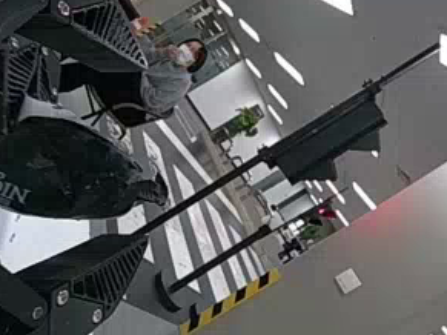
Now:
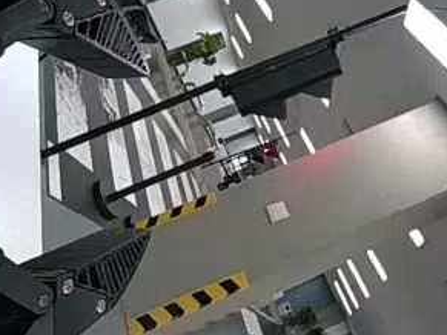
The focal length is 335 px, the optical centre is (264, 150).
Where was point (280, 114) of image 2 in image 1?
[331, 176]
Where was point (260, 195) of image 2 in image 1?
[326, 265]
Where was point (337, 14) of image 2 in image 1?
[367, 66]
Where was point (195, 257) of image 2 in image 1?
out of view
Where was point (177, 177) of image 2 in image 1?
[237, 255]
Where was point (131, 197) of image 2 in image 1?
[193, 284]
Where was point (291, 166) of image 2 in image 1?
[353, 227]
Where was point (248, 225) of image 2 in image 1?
[318, 300]
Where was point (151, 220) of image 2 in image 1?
[216, 307]
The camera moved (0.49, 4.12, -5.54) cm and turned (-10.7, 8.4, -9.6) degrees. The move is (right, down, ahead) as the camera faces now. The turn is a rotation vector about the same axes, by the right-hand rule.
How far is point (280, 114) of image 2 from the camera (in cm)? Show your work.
Same point in image 1: (331, 176)
Lens distortion: small
Without the rotation = (331, 176) rotated by (10.7, -8.4, 9.6) degrees = (281, 120)
Parallax in y = 120 - 114 = 6 px, too small to triangulate
Estimated depth ≈ 225.7 cm
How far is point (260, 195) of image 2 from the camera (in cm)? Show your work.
Same point in image 1: (326, 265)
Lens distortion: small
Without the rotation = (326, 265) rotated by (10.7, -8.4, 9.6) degrees = (261, 202)
Parallax in y = 202 - 195 = 7 px, too small to triangulate
Estimated depth ≈ 240.9 cm
